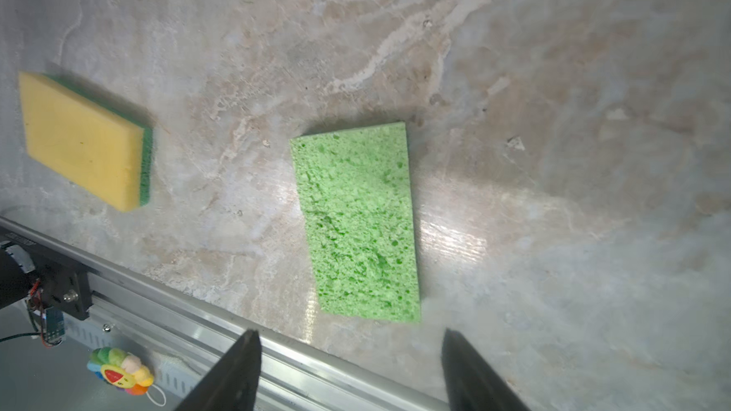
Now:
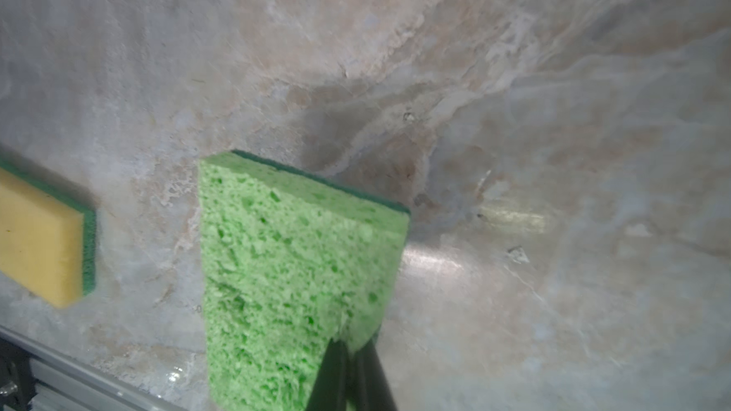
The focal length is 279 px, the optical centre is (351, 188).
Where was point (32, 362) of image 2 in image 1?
[90, 275]
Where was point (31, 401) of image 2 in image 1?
[88, 310]
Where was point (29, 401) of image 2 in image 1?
[87, 309]
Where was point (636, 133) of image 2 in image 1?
[618, 26]
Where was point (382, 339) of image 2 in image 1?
[400, 228]
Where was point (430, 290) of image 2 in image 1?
[440, 181]
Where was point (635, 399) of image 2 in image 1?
[609, 267]
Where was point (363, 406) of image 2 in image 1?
on the gripper
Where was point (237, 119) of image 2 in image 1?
[280, 35]
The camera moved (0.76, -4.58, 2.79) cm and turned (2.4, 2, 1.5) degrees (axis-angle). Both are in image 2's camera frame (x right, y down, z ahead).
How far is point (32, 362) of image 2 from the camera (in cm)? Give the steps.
Same point in image 1: (90, 275)
Lens distortion: small, but non-square pixels can throw off triangulation
Estimated depth ≈ 26.8 cm
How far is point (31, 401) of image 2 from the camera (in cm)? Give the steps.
Same point in image 1: (88, 310)
Lens distortion: small, but non-square pixels can throw off triangulation
Estimated depth ≈ 27.6 cm
